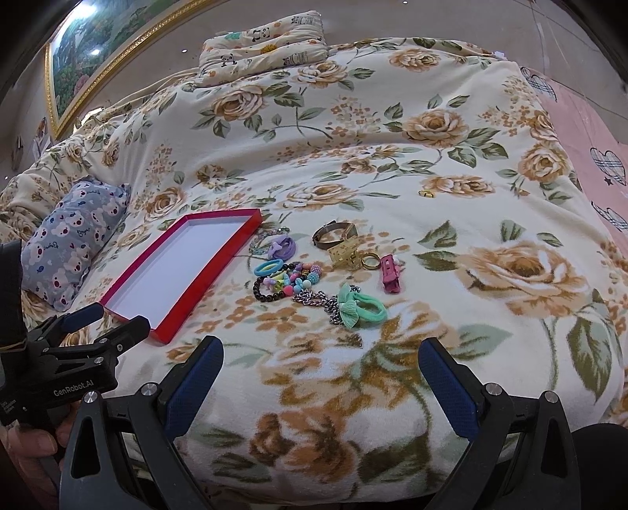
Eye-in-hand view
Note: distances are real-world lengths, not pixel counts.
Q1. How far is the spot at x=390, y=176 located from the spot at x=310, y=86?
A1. approx 38.4 cm

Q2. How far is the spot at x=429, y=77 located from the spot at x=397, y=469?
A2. approx 83.2 cm

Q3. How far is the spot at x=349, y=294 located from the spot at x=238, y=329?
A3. approx 11.5 cm

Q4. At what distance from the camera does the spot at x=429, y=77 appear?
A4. Its depth is about 48.4 cm.

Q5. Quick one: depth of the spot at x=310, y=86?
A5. 54.9 cm, roughly.

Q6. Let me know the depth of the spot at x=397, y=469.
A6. Estimated at 11.6 cm.

